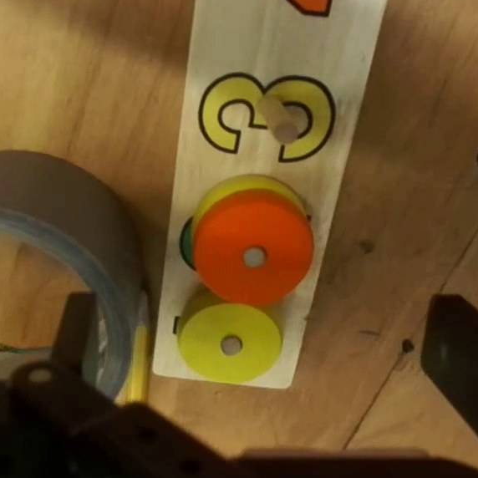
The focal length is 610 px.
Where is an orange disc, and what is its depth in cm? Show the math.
Position in the image: (255, 232)
Opposite edges: (193, 247), (312, 247)
Span in the image = 312 - 193 = 119 px
Physical span ≈ 3.6 cm
Distance from the camera = focal length · physical span / span in the image = 610 · 3.6 / 119 = 18.5 cm
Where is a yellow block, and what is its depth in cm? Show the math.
Position in the image: (229, 334)
Opposite edges: (179, 325), (276, 358)
Span in the image = √((276 - 179)² + (358 - 325)²) = 102 px
Physical span ≈ 3.6 cm
Distance from the camera = focal length · physical span / span in the image = 610 · 3.6 / 102 = 21.5 cm
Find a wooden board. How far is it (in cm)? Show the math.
Position in the image: (284, 36)
Opposite edges: (179, 138), (346, 158)
Span in the image = √((346 - 179)² + (158 - 138)²) = 168 px
Physical span ≈ 5.5 cm
Distance from the camera = focal length · physical span / span in the image = 610 · 5.5 / 168 = 20.0 cm
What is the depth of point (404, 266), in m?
0.220
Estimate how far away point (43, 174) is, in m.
0.195
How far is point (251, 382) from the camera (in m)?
0.234
